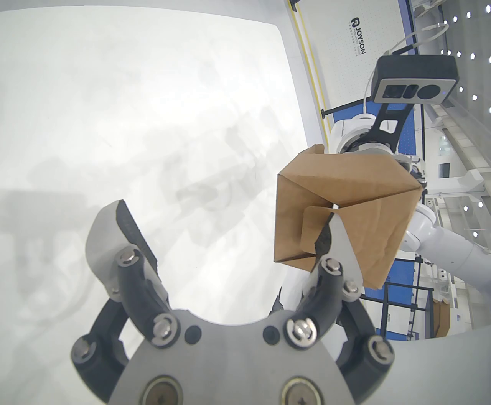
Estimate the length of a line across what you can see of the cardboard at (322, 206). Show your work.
Actual size ≈ 8.3 cm
Endpoints: (277, 194), (405, 228)
Size in the image = sqrt((405 - 277)^2 + (228 - 194)^2) = 132 px
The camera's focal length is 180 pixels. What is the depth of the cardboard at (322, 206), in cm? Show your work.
Depth = focal length * actual size / size in the image = 180 * 8.3 / 132 = 11.3 cm
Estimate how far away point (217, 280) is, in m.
0.307
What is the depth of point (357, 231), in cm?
12.0
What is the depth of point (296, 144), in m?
0.563
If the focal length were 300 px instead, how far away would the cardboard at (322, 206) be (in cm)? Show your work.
Depth = focal length * actual size / size in the image = 300 * 8.3 / 132 = 18.9 cm
